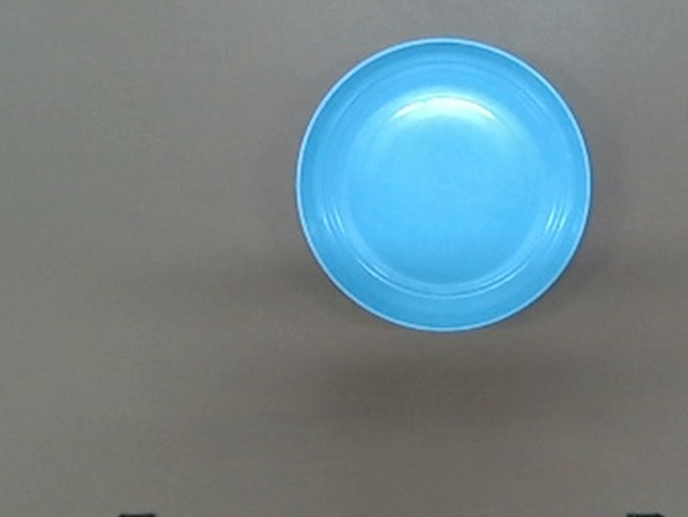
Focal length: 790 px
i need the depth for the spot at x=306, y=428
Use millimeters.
about 599 millimeters
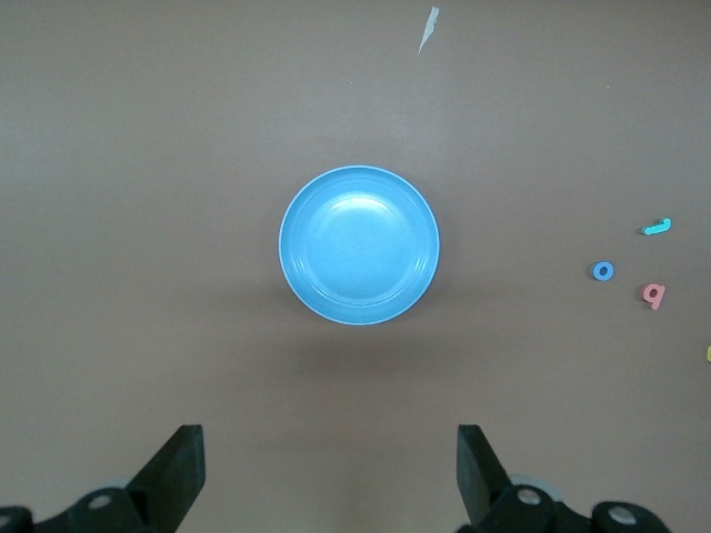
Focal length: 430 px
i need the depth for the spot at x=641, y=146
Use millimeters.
about 528 millimeters
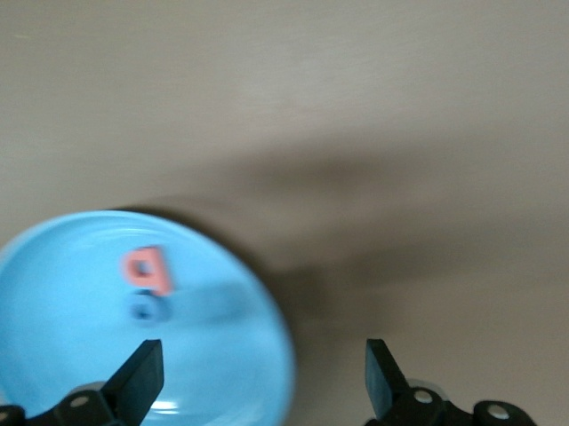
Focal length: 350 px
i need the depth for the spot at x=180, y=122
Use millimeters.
about 193 millimeters
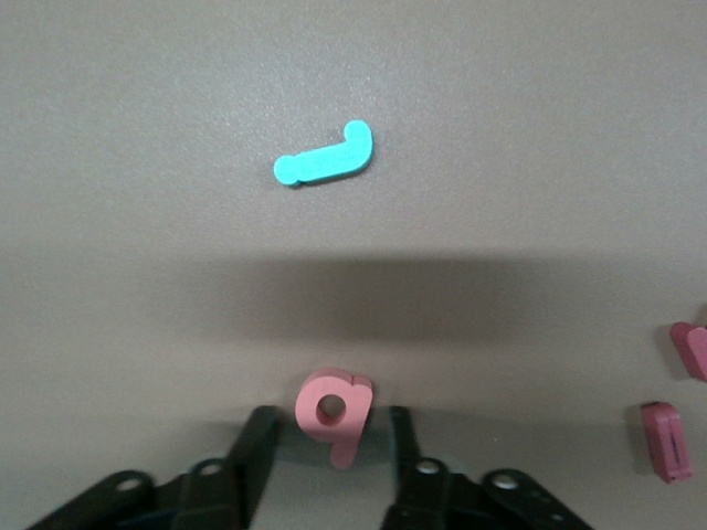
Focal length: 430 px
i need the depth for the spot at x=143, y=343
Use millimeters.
about 156 millimeters
